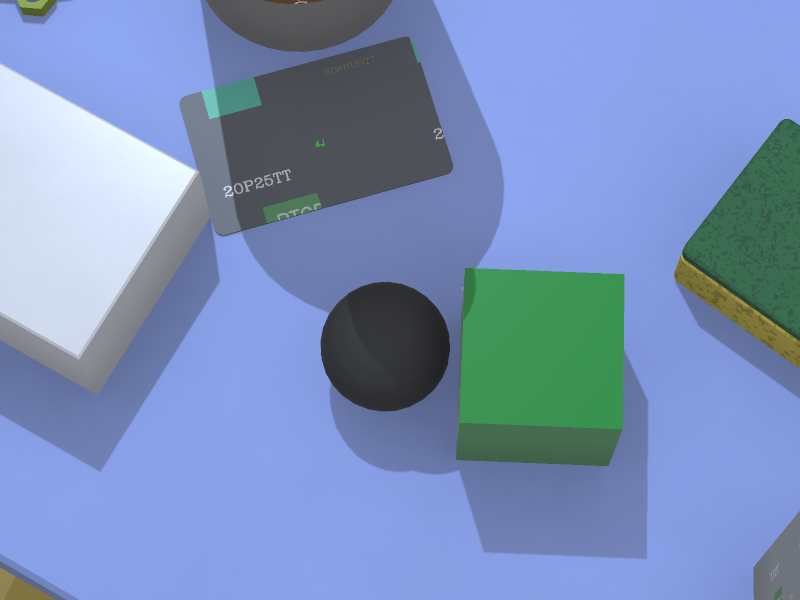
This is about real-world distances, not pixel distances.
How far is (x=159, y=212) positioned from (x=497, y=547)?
0.514ft

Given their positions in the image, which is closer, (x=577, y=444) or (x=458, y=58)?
(x=577, y=444)

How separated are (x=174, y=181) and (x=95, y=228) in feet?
0.10

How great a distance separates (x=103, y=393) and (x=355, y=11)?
0.16 meters

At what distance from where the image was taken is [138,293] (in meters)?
0.73

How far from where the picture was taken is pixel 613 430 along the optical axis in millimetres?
695

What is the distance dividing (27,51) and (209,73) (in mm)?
65

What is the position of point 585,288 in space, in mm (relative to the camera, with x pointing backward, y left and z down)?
(-707, -59, -4)

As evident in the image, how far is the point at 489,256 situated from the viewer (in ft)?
2.51

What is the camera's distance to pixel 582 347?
0.70 m

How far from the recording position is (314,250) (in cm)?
76.5

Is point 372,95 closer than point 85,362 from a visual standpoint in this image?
No

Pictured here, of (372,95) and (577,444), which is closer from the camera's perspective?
(577,444)

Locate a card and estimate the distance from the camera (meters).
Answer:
(315, 135), 0.776 meters

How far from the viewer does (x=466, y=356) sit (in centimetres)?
70.0

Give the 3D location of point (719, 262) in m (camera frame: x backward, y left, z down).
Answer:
(-0.731, -0.105, -0.012)

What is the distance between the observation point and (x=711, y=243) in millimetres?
733

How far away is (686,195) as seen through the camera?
0.77 m
